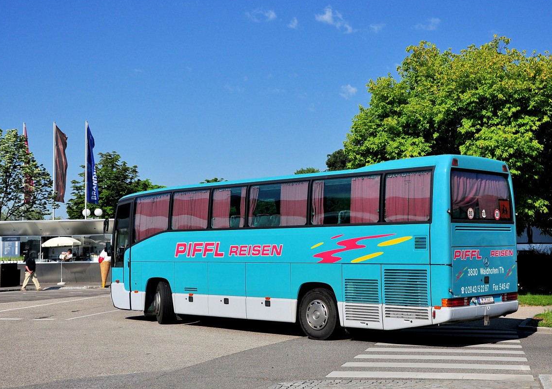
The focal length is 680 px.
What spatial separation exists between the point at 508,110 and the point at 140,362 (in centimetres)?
1687

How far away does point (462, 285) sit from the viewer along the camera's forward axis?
11.8 meters

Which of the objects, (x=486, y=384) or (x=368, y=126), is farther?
(x=368, y=126)

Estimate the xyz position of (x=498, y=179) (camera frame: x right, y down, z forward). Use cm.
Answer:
(433, -29, 1318)

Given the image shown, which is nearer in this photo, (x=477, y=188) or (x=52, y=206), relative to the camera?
(x=477, y=188)

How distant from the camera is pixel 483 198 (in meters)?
12.6

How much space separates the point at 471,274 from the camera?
12.0 metres

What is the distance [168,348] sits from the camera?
12211 mm

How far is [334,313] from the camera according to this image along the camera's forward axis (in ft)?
43.3

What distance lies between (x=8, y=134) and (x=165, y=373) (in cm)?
6088

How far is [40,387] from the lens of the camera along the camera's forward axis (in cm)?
864

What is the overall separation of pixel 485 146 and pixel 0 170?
53.3 metres

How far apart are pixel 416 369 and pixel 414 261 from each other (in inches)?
107

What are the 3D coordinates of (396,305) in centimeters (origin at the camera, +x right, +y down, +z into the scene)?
(215, 198, 1212)

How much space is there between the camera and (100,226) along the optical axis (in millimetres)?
37721

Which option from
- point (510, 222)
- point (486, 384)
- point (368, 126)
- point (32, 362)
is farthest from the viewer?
point (368, 126)

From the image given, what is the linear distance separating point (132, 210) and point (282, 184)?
531cm

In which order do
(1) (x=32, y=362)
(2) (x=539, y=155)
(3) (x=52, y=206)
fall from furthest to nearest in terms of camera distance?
(3) (x=52, y=206) → (2) (x=539, y=155) → (1) (x=32, y=362)

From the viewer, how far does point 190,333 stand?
14766mm

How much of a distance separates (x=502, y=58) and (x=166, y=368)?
19624 mm

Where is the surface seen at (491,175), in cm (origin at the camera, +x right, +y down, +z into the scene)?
(413, -36, 1300)

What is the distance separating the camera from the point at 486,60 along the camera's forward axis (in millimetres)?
24701

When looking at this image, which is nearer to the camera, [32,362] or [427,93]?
[32,362]
